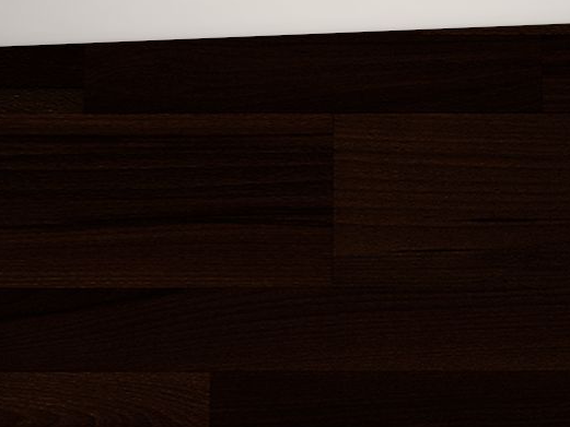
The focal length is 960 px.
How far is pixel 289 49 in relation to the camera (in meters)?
0.48

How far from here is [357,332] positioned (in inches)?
18.6

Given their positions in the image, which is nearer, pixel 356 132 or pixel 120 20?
pixel 120 20

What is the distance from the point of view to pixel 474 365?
0.47m

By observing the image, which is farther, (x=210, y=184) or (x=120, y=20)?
(x=210, y=184)

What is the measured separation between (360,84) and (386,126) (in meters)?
0.02

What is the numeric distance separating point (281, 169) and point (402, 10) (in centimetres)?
16

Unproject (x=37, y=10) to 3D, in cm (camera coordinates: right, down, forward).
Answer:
(-8, -7, 33)

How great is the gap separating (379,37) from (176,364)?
0.19 m

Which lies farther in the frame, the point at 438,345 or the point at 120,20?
the point at 438,345

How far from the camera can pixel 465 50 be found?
1.56 ft

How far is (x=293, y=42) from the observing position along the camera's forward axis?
1.59 ft

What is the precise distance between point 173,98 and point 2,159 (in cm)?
9

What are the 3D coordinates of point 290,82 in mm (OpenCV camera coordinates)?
(3, -66, 483)

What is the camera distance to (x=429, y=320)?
471mm

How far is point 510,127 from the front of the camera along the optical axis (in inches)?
18.5

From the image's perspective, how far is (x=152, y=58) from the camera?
1.61 ft

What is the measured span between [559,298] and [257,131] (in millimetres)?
170

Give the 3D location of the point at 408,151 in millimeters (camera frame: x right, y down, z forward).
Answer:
(61, -31, 475)

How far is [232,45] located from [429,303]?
0.53ft

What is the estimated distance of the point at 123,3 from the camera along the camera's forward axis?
0.33 meters
